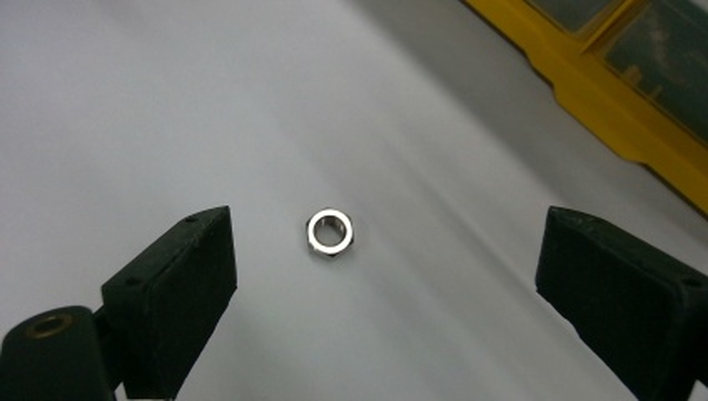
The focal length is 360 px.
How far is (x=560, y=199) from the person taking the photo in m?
0.190

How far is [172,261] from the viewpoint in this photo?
0.071m

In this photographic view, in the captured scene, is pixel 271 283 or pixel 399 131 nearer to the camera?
pixel 271 283

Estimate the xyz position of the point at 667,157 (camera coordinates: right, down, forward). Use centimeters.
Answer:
(15.8, -2.1, 18.1)

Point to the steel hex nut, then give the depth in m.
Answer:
[331, 233], 0.175 m

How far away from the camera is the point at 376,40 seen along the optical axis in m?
0.214

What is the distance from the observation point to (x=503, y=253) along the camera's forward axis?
0.179 m

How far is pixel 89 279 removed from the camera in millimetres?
160

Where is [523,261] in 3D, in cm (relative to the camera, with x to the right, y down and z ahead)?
(8.4, 3.0, 17.8)

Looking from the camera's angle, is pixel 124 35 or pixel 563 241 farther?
pixel 124 35

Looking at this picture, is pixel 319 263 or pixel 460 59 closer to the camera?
pixel 319 263

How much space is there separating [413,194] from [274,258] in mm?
75

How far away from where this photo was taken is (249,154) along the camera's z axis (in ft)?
0.608

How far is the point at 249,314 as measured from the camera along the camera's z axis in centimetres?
16.1

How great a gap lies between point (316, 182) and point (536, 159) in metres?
0.120

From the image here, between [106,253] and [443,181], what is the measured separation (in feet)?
0.541

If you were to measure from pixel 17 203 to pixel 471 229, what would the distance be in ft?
0.712

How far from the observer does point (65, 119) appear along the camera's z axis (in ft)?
0.604
